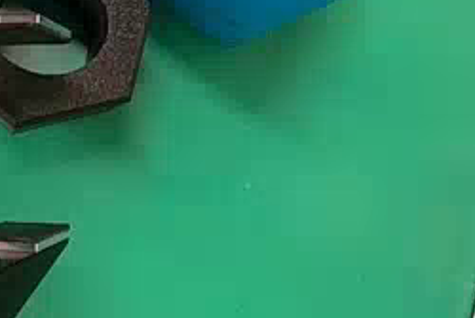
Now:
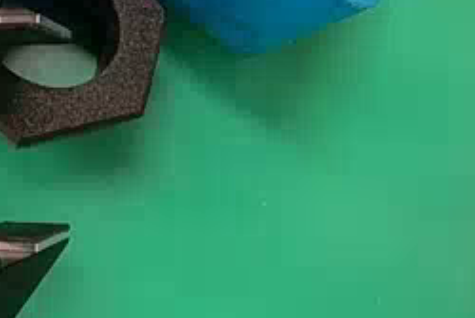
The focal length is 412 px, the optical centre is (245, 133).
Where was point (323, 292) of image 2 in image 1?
[305, 268]
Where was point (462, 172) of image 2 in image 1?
[439, 156]
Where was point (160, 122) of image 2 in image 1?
[148, 108]
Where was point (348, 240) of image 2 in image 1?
[329, 220]
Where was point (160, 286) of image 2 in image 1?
[150, 260]
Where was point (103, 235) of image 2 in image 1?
[96, 212]
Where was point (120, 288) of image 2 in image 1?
[113, 262]
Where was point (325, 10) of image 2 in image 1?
[298, 2]
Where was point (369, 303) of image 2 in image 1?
[349, 279]
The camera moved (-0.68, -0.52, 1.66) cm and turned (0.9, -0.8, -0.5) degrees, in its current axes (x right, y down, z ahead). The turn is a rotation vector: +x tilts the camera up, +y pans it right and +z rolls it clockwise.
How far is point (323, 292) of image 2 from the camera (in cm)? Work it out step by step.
Same point in image 1: (305, 268)
Lens distortion: small
With the camera's turn undone = (305, 268) rotated by (-0.9, 0.8, 0.5) degrees = (310, 276)
Disparity in y = 276 - 292 = -16 px
Pixels from centre = 276 - 133 = 143 px
Depth = (focal length * move down - pixels from centre * move ahead) / disparity = (412 * (-0.52) - 143 * 1.66) / (-16) = (-214.24 - 237.38) / (-16) = -451.62 / (-16) = 28.2 cm
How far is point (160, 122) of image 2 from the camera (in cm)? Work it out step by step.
Same point in image 1: (148, 108)
Lens distortion: small
With the camera's turn undone = (148, 108) rotated by (-0.9, 0.8, 0.5) degrees = (154, 114)
Disparity in y = 114 - 122 = -8 px, too small to triangulate
Depth by eye ~ 22.9 cm
